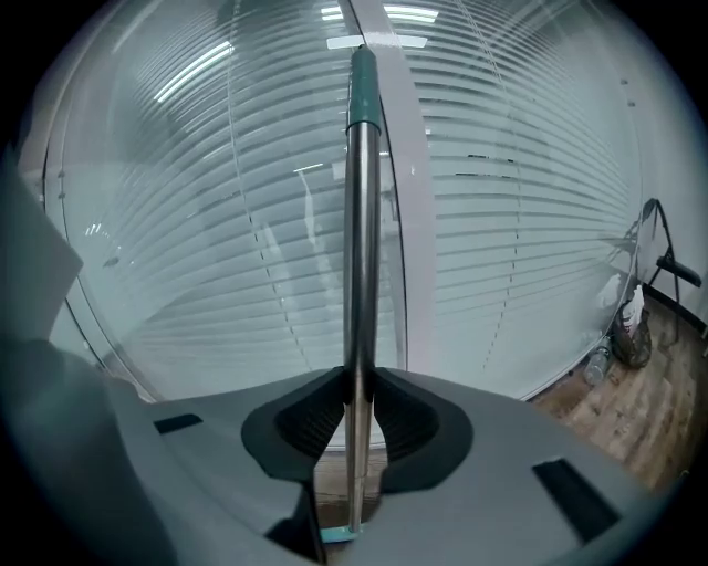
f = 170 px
Input: Point (483, 254) — depth? Answer in a sentence.
Output: The distance between the lens and point (483, 254) is 8 inches.
Input: How far does the camera sit from point (311, 268)? Answer in a sentence.
Output: The estimated depth of point (311, 268) from the camera is 8 inches.
Input: Camera-to-point (449, 219) range? Answer in a sentence.
Output: Seen from the camera, point (449, 219) lies at a depth of 7 inches.
Input: Guess how far point (447, 254) is from the lens. Answer in a sentence.
Output: Relative to the camera, point (447, 254) sits at a depth of 8 inches.
